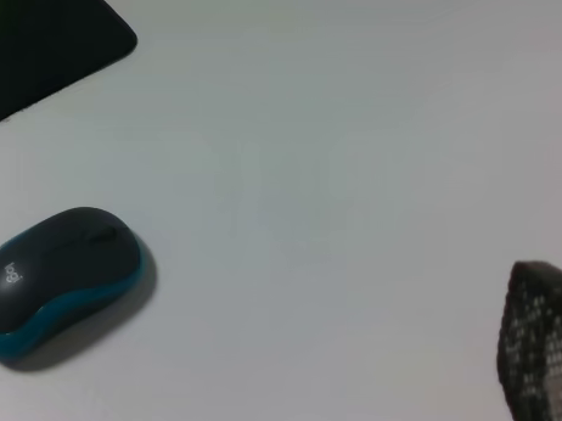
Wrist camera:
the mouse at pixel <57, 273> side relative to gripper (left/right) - Left
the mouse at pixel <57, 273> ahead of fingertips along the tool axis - 22.0 centimetres
